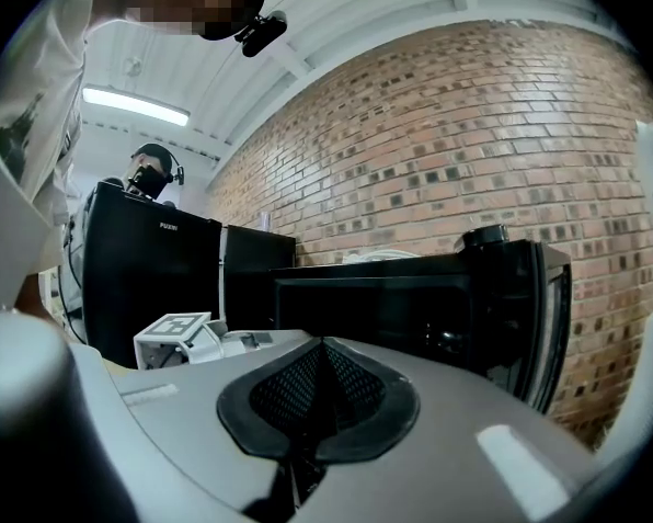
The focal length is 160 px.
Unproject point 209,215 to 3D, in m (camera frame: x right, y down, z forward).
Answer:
(-1.606, -0.630, 1.940)

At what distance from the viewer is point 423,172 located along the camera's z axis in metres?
0.499

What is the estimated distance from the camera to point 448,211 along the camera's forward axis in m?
0.455

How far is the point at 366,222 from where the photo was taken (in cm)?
62.9

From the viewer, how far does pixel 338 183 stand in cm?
71.7

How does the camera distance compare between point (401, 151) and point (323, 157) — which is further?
point (323, 157)

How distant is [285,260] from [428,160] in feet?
2.397

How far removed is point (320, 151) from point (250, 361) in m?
0.964

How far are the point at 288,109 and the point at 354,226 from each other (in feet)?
3.985

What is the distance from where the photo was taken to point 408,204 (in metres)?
0.535

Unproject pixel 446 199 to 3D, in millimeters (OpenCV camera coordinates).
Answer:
(398, -204, 459)

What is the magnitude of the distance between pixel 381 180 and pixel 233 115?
2188 mm

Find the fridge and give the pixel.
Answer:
(407,310)

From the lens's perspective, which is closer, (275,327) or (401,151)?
(275,327)

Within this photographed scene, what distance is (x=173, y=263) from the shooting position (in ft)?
1.181

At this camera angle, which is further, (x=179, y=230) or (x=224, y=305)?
(x=224, y=305)

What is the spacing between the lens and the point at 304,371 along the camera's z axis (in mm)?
86

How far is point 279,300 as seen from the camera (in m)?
0.328
